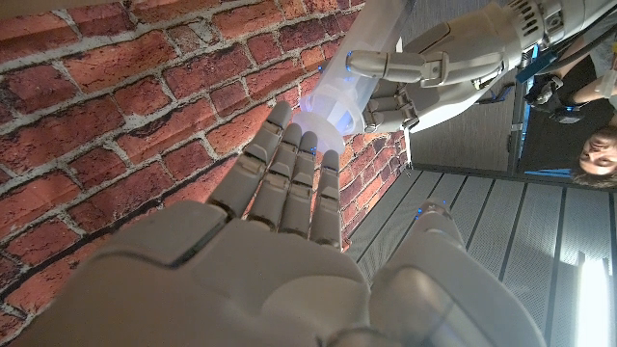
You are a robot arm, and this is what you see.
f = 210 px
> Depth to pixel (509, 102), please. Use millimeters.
1590 mm.
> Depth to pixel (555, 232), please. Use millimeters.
1384 mm.
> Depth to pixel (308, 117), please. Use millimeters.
158 mm.
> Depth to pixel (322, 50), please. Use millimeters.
677 mm.
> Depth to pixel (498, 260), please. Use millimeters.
1374 mm.
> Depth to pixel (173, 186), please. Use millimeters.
477 mm.
